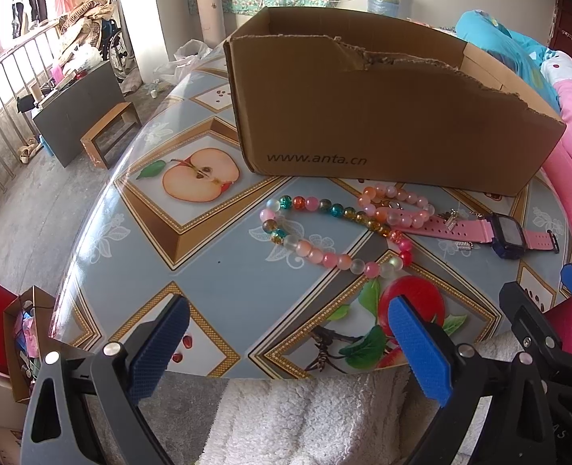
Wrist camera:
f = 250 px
Q: What distance is the spot at pixel 95,149 from the camera at? No need to be exact.
A: 31 inches.
Q: How far does the spot at pixel 93,183 lie from the point of view of this shot? No need to be exact.
A: 34 inches.
Q: Is the spot at pixel 353,252 further back in the scene than the spot at pixel 352,169?
A: No.
